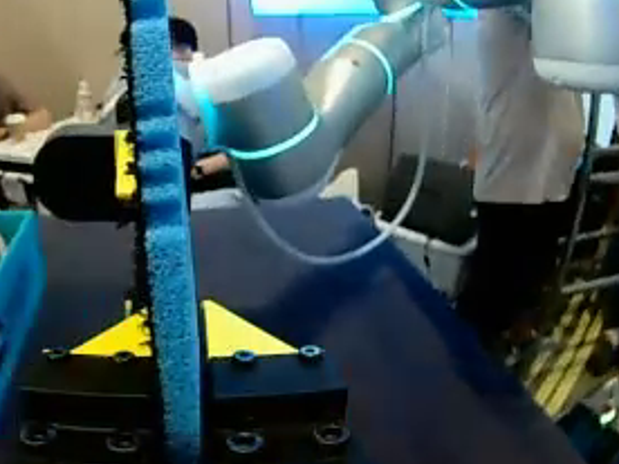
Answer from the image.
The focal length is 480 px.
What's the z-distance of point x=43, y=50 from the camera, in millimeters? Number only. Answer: 2032
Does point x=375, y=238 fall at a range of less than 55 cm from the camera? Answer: No.
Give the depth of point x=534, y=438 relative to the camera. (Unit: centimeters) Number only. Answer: 49.1
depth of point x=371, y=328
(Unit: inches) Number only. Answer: 27.6
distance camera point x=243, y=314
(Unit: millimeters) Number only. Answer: 718
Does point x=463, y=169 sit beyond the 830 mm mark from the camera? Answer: Yes.
